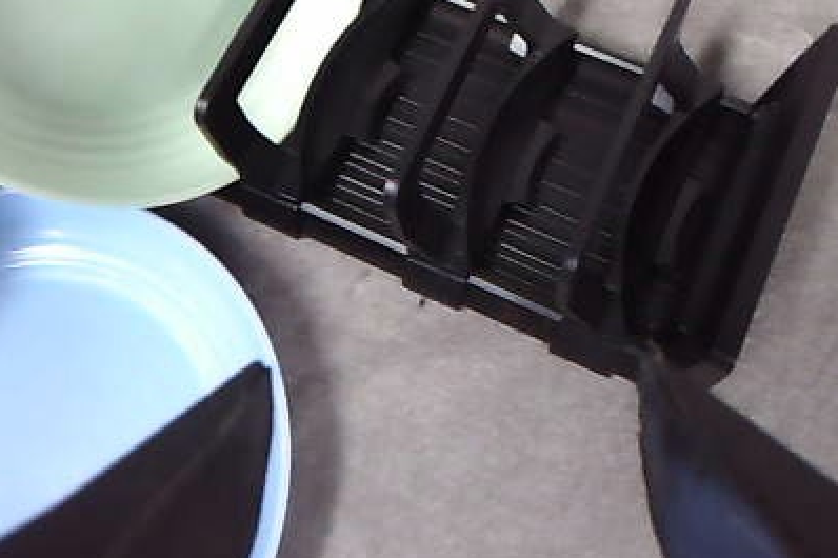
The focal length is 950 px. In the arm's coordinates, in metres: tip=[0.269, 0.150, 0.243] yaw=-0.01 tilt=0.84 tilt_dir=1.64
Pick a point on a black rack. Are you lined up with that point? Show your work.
Black rack: at (533, 198)
Spot straight below the gripper: (504, 545)
Offset right in the image ≈ 0.014 m
Offset up in the image ≈ 0.118 m
Image right, in the arm's axes = (cos(yaw), sin(yaw)) = (cos(-0.01), sin(-0.01)) = (1.000, -0.010)
Image up, in the arm's axes = (-sin(yaw), cos(yaw)) = (0.010, 1.000)
Move = offset right × image right + offset up × image up = 0.014 × (1.000, -0.010) + 0.118 × (0.010, 1.000) = (0.015, 0.118) m
New position = tip + move = (0.269, 0.150) + (0.015, 0.118) = (0.284, 0.268) m
Distance to move = √(0.015² + 0.118²) = 0.119 m
Lined up (within 0.02 m)? 0.119 ≥ 0.02, so no
